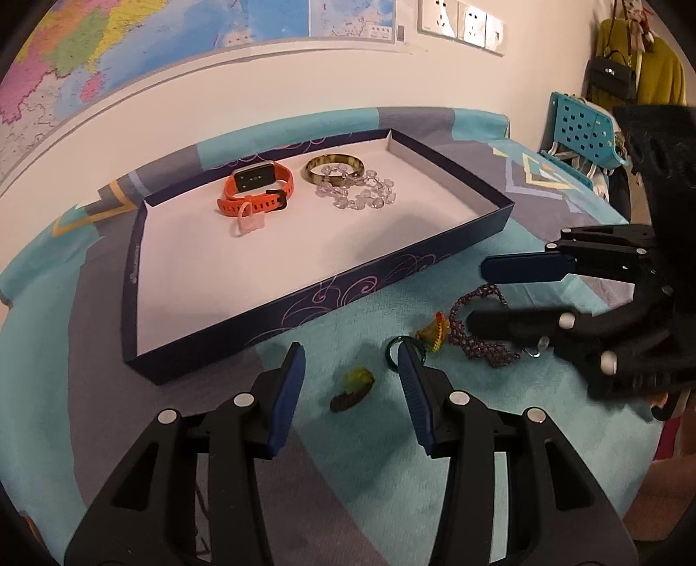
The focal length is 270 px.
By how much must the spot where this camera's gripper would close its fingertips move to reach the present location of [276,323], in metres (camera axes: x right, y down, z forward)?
(-0.038, -0.012, 0.006)

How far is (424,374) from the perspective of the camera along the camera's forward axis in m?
0.090

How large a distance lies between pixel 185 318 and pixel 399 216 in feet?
0.592

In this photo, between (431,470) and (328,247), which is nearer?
(431,470)

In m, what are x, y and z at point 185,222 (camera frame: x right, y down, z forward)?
(-0.152, -0.054, 0.210)

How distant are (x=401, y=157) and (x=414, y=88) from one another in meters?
0.174

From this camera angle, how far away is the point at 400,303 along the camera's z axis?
162 mm

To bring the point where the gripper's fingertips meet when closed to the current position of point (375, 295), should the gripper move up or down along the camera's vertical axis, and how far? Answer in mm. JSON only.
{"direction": "up", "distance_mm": 25}

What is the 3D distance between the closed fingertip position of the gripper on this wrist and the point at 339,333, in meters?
0.019

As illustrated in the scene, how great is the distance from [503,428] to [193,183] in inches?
11.51

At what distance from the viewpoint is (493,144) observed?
0.373 m

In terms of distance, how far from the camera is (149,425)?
0.057m

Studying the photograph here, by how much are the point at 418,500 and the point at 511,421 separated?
0.205ft

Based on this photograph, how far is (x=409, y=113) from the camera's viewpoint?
35.7 cm

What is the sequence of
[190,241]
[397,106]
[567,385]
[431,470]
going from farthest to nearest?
[397,106]
[190,241]
[567,385]
[431,470]

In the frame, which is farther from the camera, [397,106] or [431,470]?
[397,106]

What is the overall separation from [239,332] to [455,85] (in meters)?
0.516

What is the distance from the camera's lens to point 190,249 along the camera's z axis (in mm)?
188

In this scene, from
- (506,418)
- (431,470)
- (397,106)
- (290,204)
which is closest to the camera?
(506,418)

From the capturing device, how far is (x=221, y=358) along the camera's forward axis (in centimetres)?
13.2

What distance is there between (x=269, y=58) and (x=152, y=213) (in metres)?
0.225

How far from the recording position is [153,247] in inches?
7.39

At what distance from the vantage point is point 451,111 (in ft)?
1.273

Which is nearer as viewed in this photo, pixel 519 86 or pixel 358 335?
pixel 358 335

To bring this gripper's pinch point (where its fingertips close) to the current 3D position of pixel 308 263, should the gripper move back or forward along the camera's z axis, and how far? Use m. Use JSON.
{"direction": "forward", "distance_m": 0.050}

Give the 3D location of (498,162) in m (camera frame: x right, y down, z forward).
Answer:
(0.218, -0.173, 0.321)

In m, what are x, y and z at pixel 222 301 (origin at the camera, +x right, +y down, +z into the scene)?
(-0.081, 0.014, 0.157)
